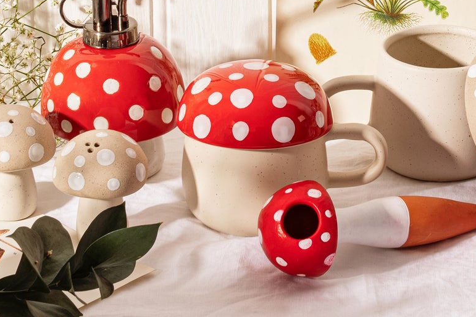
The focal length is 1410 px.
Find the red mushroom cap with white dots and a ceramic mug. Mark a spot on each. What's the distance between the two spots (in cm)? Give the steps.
Red mushroom cap with white dots: pixel (254, 106), depth: about 93.4 cm
Ceramic mug: pixel (263, 174), depth: about 94.0 cm
Gap across the image: about 4.7 cm
Depth gap = 94.0 - 93.4 = 0.6 cm
Straight-line distance = sqrt(gap across the image^2 + depth gap^2) = sqrt(4.7^2 + 0.6^2) = 4.7 cm
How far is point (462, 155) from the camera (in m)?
1.018
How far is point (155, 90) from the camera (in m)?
1.001
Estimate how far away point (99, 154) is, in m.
0.914
